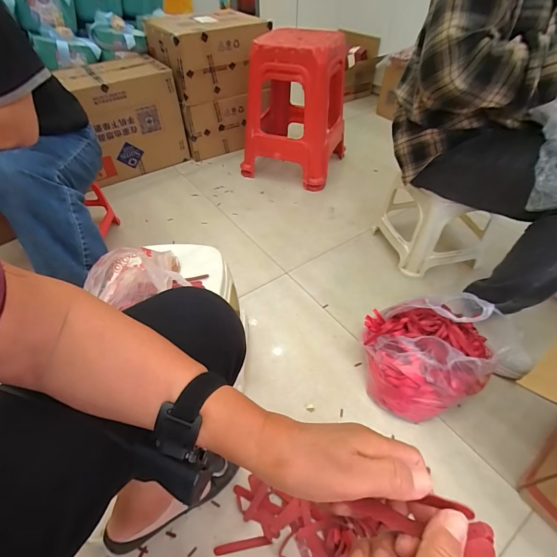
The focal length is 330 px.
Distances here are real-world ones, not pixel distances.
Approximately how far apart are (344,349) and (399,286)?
286 millimetres

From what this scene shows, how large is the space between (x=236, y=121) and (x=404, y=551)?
163.1 cm

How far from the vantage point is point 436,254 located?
3.235ft

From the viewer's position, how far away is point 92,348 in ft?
0.88

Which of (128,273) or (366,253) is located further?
(366,253)

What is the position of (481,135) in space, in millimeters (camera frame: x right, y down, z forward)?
(431, -303, 712)

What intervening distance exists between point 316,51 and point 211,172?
65.1cm

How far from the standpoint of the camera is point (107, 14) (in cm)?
135.1

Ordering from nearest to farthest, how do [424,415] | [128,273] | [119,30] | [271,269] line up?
[128,273]
[424,415]
[271,269]
[119,30]

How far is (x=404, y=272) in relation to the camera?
1054mm

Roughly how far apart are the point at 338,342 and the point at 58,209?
2.386 feet

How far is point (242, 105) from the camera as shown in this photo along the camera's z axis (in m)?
1.47

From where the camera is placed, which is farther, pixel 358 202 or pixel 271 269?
pixel 358 202

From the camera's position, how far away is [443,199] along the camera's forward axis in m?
0.88

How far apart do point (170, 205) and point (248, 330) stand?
0.70 metres

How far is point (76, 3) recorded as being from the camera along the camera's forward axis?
1.37m

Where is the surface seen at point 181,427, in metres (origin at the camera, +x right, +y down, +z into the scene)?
(-0.077, 0.118, 0.254)

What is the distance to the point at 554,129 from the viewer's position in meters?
0.62

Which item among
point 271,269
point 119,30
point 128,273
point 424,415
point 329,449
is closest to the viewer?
point 329,449

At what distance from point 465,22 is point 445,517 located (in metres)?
0.72

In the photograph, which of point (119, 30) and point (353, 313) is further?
point (119, 30)

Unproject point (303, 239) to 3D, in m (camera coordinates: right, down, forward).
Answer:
(0.087, -0.140, 1.174)

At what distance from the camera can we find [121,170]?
143.1 cm
